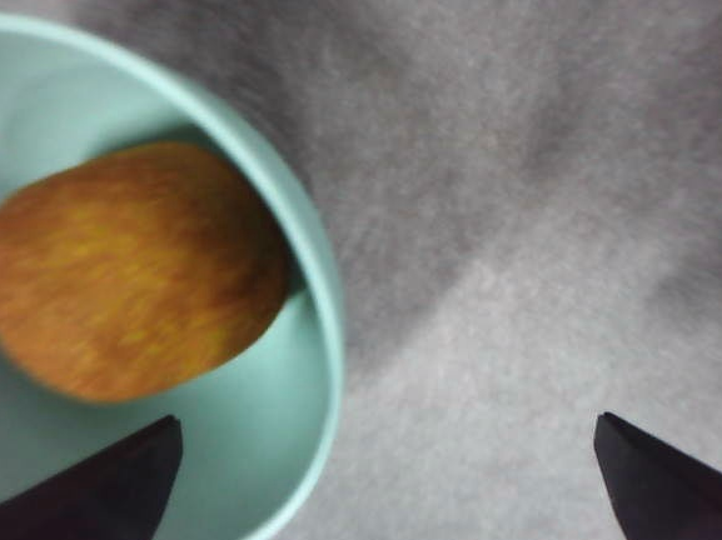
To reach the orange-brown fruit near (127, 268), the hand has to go left.
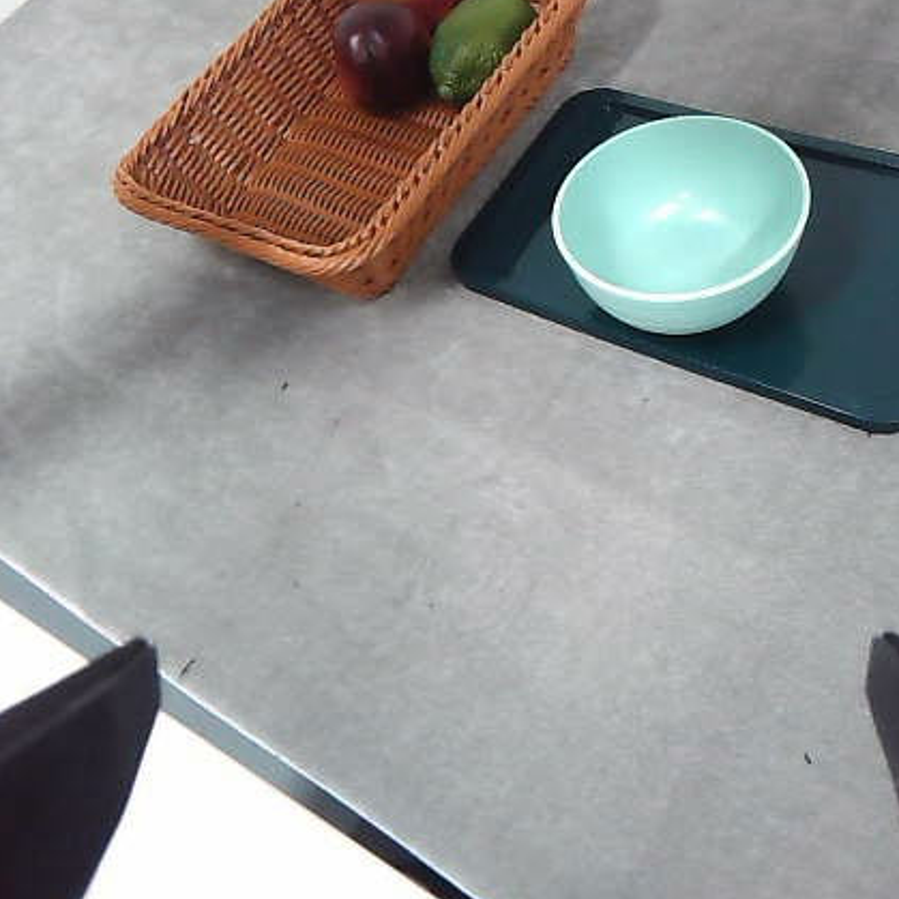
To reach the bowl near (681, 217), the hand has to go right.
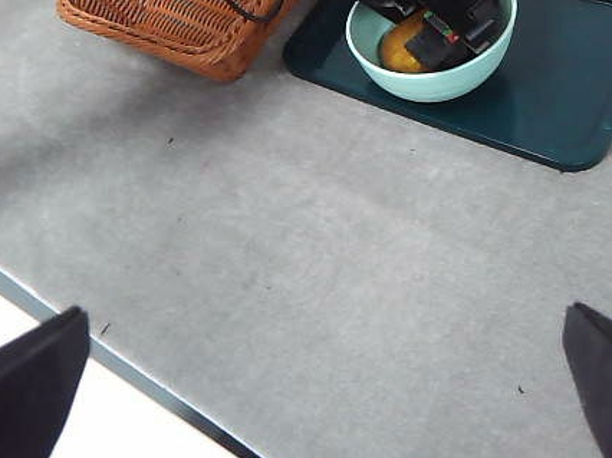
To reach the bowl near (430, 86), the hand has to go right.
